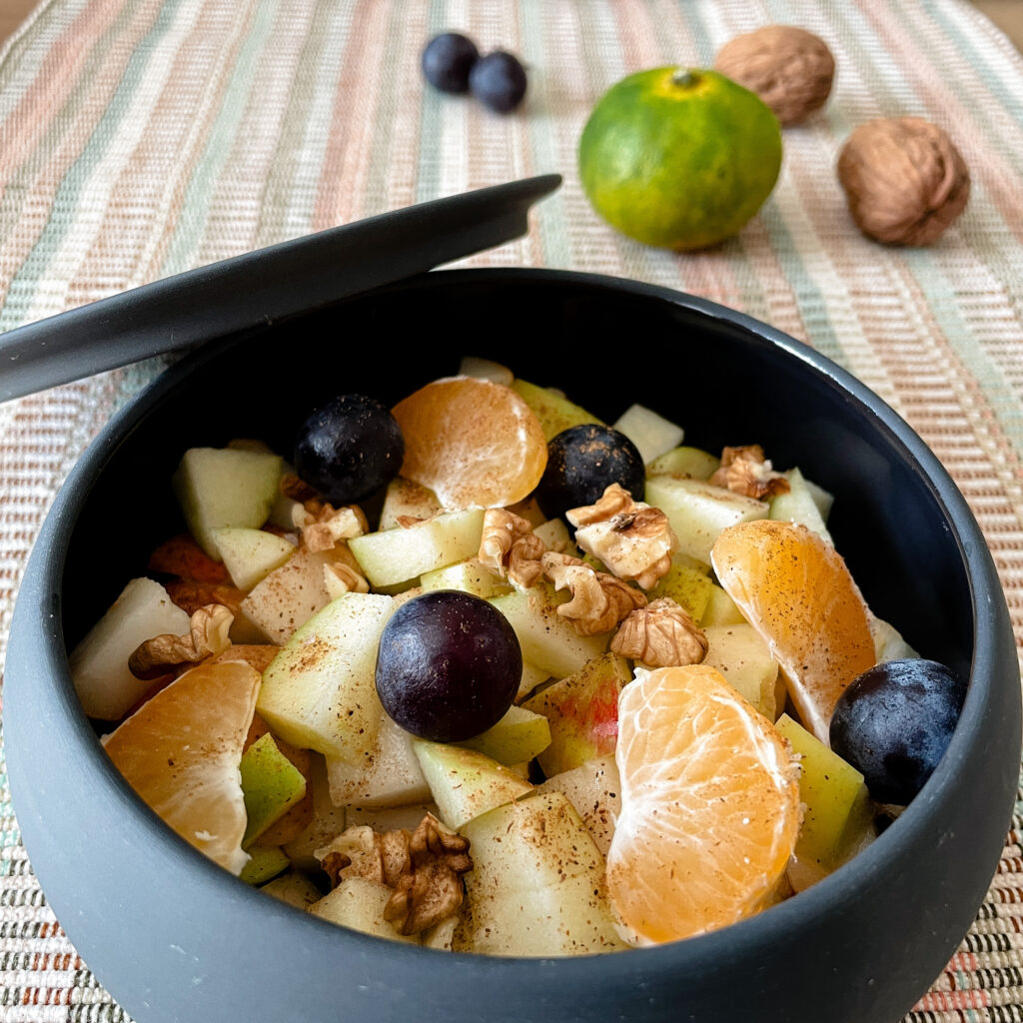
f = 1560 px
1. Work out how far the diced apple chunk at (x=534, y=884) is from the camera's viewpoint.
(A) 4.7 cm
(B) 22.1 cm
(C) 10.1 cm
B
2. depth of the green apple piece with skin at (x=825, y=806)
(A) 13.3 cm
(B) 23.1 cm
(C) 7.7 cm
B
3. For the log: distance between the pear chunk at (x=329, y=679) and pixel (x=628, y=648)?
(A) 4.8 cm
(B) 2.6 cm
A
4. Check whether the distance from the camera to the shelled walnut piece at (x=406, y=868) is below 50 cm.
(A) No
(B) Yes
B
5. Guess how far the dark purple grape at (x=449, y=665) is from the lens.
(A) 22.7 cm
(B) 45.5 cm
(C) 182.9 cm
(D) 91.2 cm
A
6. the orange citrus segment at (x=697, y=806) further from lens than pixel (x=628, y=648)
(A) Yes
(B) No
B
